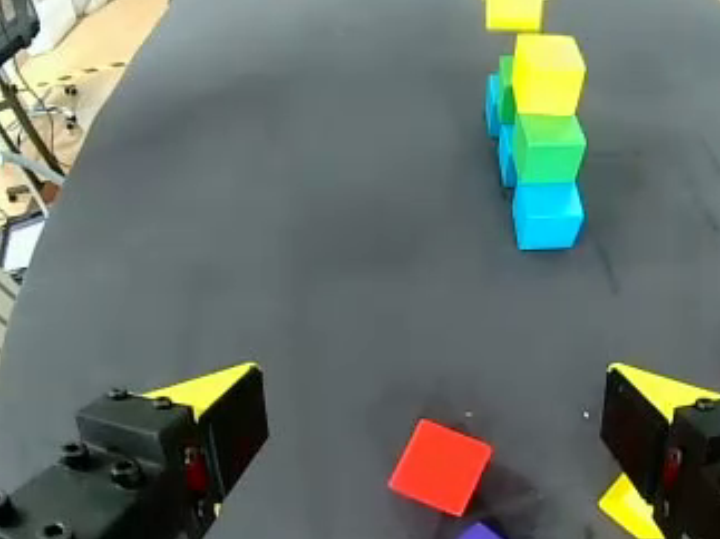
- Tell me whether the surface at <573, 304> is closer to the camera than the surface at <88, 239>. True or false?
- True
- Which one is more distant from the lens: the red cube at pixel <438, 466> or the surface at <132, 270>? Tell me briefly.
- The surface at <132, 270> is more distant.
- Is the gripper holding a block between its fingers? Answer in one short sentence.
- No, the gripper is open and isn't holding a block.
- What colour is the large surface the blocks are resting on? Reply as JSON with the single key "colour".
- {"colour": "dark grey"}
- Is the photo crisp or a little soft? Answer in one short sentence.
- The photo is a little soft, with fine details slightly blurred.
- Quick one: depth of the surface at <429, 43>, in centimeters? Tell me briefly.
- Estimated at 36.0 cm.
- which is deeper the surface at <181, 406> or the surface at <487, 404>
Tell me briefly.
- My answer is the surface at <487, 404>.
